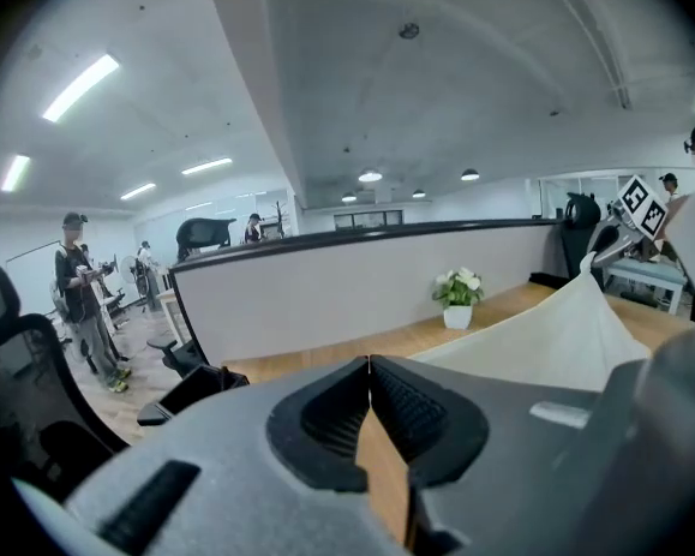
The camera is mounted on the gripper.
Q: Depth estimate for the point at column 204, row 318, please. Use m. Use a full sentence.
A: From the viewpoint of this photo, the point at column 204, row 318 is 0.360 m away.
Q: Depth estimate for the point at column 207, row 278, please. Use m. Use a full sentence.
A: From the viewpoint of this photo, the point at column 207, row 278 is 0.341 m away.
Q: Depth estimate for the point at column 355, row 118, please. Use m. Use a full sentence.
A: From the viewpoint of this photo, the point at column 355, row 118 is 3.036 m away.
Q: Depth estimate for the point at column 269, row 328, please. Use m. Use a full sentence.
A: From the viewpoint of this photo, the point at column 269, row 328 is 0.393 m away.
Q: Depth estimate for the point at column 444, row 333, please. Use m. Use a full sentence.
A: From the viewpoint of this photo, the point at column 444, row 333 is 0.393 m away.
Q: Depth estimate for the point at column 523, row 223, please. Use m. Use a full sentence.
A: From the viewpoint of this photo, the point at column 523, row 223 is 0.478 m away.
